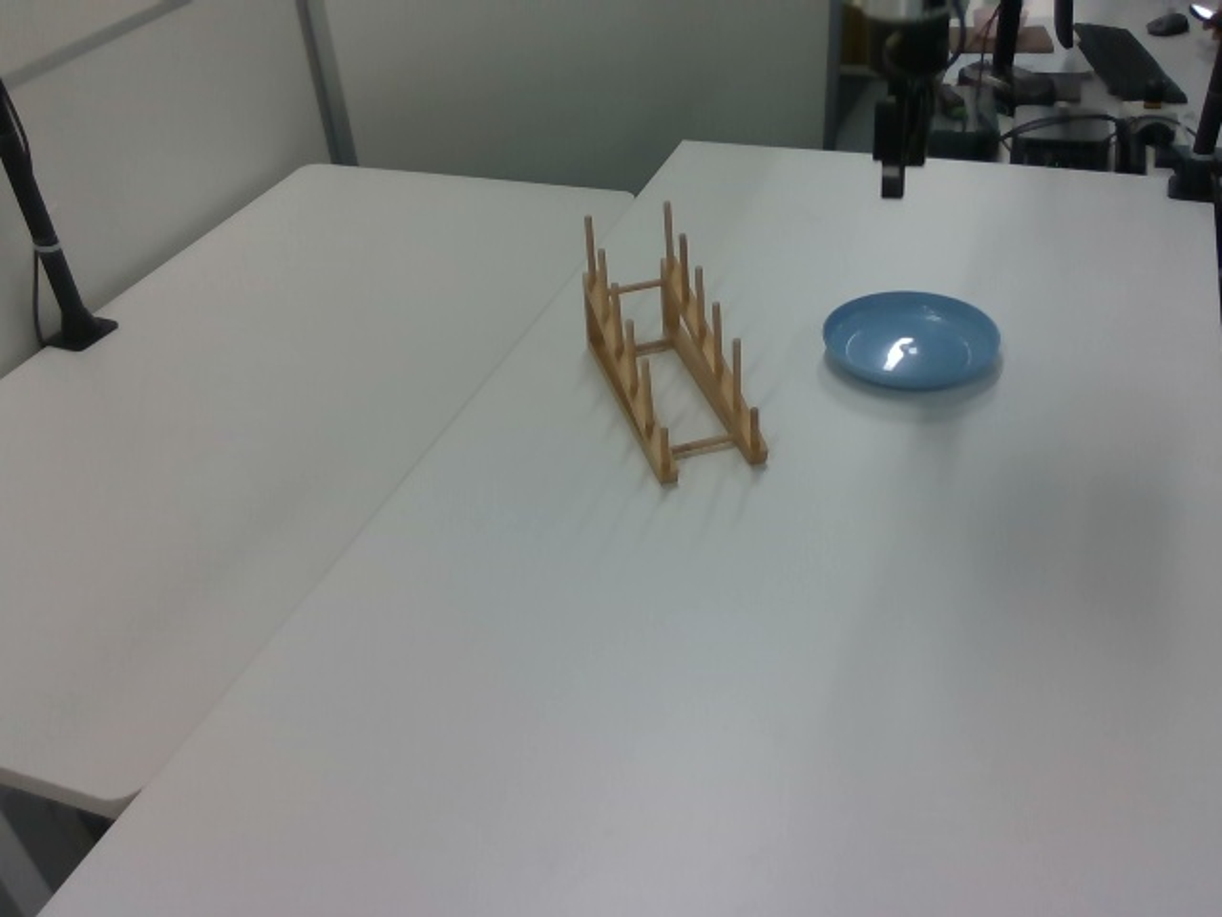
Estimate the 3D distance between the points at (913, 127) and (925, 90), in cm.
5.0
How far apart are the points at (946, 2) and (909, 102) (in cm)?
9.3
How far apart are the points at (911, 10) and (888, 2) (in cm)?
2.2
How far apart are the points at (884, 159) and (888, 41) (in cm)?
10.8
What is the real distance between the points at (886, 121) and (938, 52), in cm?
7.9
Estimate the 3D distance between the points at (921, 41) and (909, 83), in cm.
3.9
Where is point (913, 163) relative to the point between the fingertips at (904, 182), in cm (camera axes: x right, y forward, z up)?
1.8, 3.0, 2.7
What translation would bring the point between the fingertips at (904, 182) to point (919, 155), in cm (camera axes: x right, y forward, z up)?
2.2, 2.3, 3.4
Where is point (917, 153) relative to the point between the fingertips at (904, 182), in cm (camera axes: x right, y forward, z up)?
2.0, 2.3, 3.6
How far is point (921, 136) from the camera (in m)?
1.22
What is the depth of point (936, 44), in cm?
109.7
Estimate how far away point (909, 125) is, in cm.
114.5
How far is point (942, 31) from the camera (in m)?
1.09
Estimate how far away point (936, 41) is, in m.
1.10
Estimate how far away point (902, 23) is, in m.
1.09
